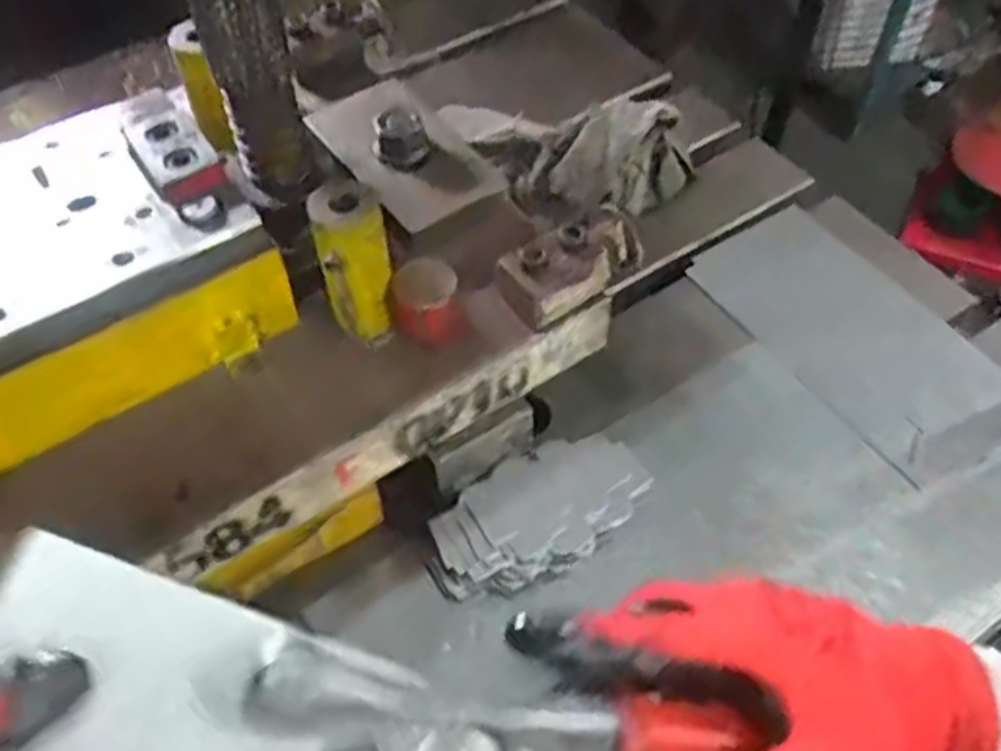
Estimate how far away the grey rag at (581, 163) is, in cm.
79.2
